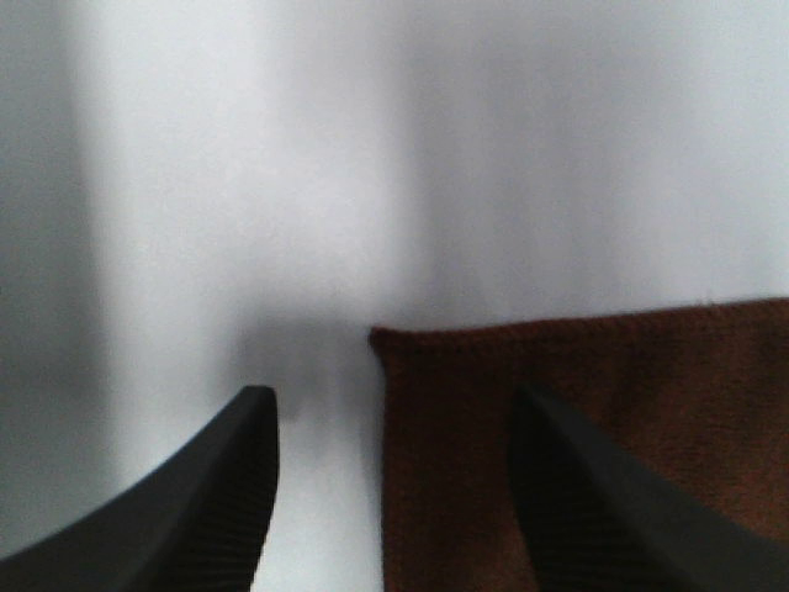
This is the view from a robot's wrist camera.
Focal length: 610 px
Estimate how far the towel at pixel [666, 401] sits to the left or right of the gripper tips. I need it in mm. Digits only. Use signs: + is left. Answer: -60
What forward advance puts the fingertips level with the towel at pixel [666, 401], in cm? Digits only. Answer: 1.2
